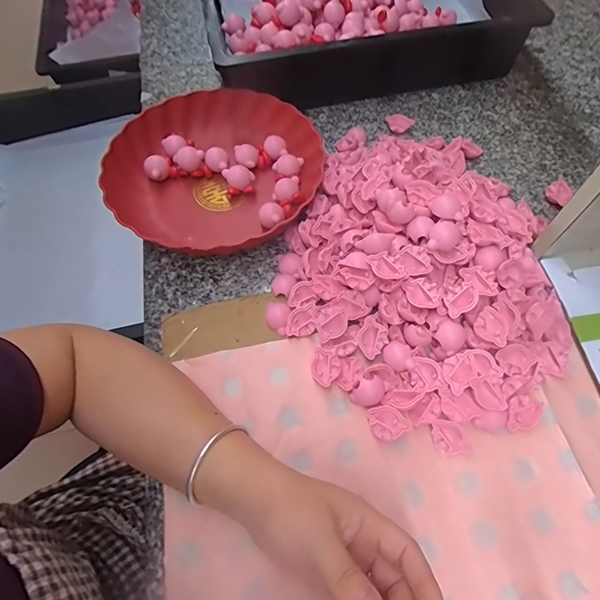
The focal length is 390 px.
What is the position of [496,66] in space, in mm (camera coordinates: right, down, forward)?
(283, -335, 538)

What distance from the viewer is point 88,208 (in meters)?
0.77

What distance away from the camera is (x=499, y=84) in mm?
548

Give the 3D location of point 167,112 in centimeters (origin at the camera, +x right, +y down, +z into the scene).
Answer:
(-16.0, -22.9, 48.7)

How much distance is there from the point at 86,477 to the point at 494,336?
46.1 centimetres

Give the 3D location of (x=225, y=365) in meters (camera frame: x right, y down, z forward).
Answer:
(-0.068, 0.061, 0.374)

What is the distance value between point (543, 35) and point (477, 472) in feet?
2.24

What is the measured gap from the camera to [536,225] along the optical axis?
1.352 ft

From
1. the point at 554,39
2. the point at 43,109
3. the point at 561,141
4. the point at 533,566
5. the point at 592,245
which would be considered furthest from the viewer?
the point at 43,109

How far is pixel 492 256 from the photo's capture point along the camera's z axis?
1.171 ft

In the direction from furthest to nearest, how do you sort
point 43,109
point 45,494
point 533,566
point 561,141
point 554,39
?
point 43,109
point 554,39
point 561,141
point 45,494
point 533,566

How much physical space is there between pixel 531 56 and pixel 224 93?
0.47 meters

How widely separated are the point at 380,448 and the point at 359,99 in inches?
18.28

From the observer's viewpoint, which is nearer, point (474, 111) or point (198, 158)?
point (198, 158)

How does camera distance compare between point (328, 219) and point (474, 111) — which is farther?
point (474, 111)

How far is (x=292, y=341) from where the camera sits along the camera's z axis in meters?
0.38

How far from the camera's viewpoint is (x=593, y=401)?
1.128ft

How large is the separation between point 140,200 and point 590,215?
46.7cm

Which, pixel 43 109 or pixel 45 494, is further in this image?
pixel 43 109

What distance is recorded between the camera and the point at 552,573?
0.29 m

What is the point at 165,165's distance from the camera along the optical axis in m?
0.47

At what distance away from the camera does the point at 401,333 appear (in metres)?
0.36

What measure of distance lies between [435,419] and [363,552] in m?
0.12
